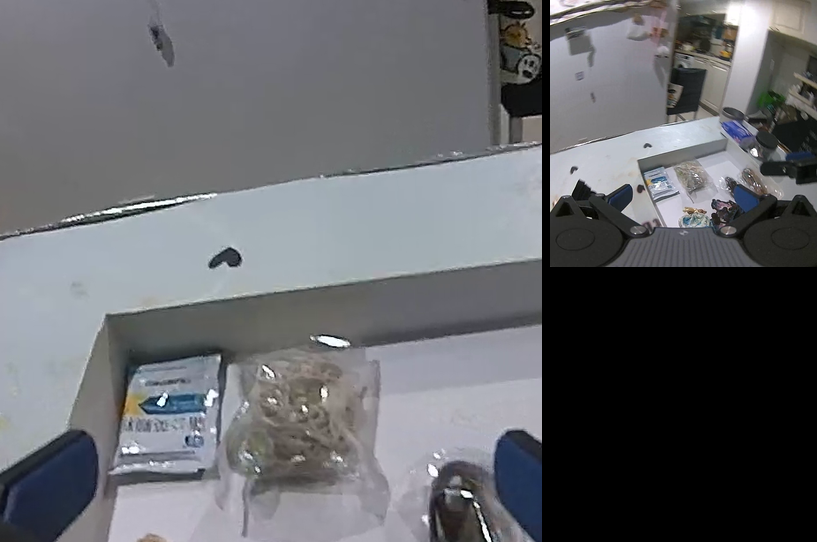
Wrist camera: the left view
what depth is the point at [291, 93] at ~122.2 cm
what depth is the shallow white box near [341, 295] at ~42.9 cm
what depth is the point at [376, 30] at ~113.9 cm
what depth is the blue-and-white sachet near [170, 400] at ~43.7 cm
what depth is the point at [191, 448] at ~40.6 cm
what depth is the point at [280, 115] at ~125.0 cm
